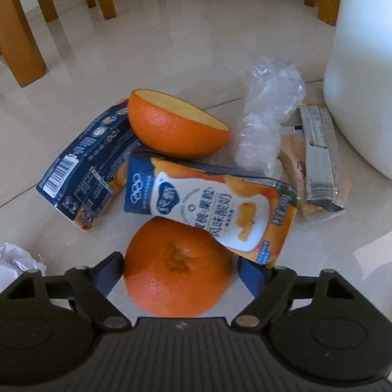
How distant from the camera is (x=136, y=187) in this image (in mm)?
126

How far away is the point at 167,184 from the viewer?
4.81 inches

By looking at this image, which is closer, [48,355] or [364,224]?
[48,355]

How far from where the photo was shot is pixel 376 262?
0.17 metres

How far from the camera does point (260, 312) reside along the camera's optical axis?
0.07 meters

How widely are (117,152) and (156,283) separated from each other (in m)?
0.10

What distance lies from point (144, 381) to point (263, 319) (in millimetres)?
42

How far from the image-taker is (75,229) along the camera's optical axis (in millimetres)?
165

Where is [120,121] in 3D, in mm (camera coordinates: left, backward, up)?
(57, -158, 57)

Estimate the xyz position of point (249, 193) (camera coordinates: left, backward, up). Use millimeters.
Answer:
(-28, -116, 1)

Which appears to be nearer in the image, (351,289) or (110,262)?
(351,289)

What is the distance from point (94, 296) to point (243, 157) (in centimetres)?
12.6

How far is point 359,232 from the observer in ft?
0.59

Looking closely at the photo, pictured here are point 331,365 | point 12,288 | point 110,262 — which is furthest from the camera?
point 110,262

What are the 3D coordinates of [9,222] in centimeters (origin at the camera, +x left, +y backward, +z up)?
(18.4, -16.3, -2.3)

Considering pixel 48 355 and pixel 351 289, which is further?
pixel 351 289

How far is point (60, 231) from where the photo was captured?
0.16 meters

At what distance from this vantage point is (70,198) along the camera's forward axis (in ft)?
0.45

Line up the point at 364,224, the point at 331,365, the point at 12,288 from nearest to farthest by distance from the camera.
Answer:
the point at 331,365
the point at 12,288
the point at 364,224

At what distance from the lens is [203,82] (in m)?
0.24

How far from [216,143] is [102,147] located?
81 millimetres

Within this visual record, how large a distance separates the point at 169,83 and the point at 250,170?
0.525 ft
